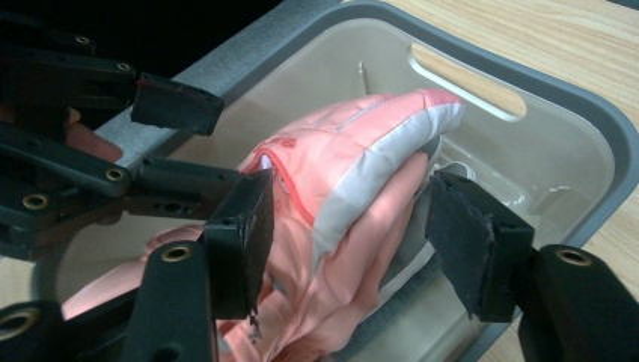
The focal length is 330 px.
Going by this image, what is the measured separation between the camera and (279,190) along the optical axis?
138 mm

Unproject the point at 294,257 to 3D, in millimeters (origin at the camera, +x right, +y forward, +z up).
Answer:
(-9, 119, -28)

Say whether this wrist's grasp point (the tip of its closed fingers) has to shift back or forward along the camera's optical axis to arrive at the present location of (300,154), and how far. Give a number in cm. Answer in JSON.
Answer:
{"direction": "forward", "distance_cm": 3.0}

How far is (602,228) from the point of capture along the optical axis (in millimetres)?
199

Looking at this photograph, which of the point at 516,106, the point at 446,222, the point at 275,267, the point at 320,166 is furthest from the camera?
the point at 516,106

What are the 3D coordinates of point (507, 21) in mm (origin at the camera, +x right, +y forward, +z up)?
(170, 293, 143)

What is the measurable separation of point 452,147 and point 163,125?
0.635 feet

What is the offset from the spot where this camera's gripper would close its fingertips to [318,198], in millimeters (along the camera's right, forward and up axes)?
(-9, 18, 0)

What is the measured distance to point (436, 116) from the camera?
14.9 centimetres

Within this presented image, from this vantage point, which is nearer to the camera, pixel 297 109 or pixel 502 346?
pixel 502 346

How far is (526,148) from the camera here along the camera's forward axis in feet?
0.62

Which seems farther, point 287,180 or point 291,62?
point 291,62

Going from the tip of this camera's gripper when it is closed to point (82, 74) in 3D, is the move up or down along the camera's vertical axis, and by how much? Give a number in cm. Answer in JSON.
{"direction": "up", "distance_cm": 4.9}

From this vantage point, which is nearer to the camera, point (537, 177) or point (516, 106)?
point (516, 106)

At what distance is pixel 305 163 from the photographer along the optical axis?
0.457 feet

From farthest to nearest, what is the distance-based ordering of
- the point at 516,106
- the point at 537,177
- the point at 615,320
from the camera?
the point at 537,177 > the point at 516,106 > the point at 615,320

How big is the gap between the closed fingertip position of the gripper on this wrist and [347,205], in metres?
0.02

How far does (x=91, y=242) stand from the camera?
204 mm

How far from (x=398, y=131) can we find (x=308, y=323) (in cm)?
8.4

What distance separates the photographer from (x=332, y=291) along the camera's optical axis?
12.4 cm

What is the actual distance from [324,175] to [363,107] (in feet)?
0.15

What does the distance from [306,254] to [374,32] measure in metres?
0.17

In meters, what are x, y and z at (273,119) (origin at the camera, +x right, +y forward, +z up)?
(-0.034, 0.244, 0.045)

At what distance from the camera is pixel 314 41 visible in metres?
0.23

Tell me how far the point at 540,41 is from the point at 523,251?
28.5 centimetres

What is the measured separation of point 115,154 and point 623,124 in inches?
8.98

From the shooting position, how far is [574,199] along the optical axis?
164 millimetres
